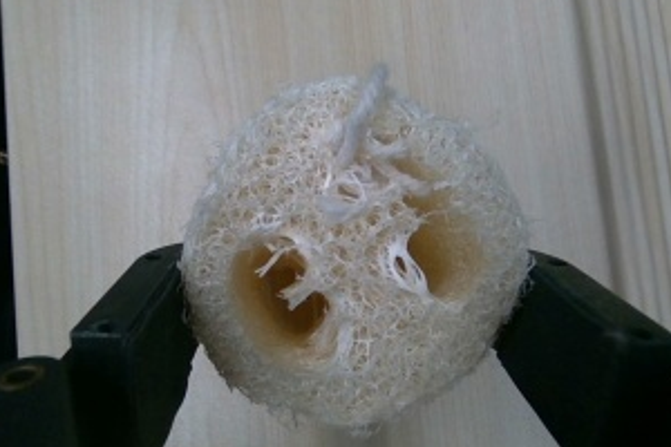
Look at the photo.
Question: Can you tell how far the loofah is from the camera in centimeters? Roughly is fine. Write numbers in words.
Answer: Seven centimetres

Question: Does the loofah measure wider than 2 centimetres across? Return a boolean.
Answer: True

